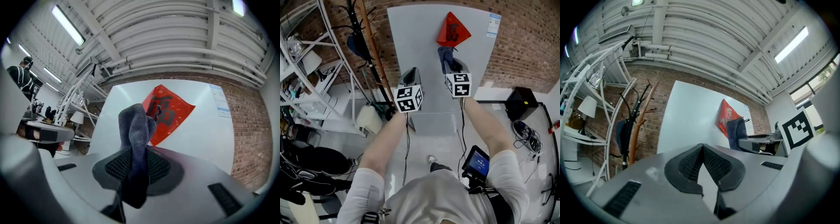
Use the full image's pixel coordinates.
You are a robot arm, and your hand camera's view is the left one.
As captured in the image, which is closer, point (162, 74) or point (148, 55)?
point (148, 55)

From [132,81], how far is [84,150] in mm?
1830

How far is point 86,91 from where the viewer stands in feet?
3.520

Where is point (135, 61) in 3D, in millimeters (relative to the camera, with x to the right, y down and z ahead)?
(-73, -1031, 1130)

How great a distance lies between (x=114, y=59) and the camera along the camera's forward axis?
1.196 meters

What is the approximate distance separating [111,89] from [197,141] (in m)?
0.401

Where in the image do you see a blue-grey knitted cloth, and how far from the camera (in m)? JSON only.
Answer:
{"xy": [134, 130], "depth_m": 0.099}

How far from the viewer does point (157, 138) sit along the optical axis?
0.156 m

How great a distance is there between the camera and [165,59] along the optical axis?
863mm

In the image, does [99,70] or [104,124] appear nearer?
[104,124]

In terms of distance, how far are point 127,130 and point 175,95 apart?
6.75 inches

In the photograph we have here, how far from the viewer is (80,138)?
77.0 centimetres

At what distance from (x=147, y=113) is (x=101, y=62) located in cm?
216.6

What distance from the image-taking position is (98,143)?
218 mm

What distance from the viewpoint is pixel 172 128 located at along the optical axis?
0.490 ft

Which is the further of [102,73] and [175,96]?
[102,73]

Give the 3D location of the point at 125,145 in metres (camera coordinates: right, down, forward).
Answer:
(-0.025, 0.060, 0.111)

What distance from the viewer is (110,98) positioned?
295 millimetres
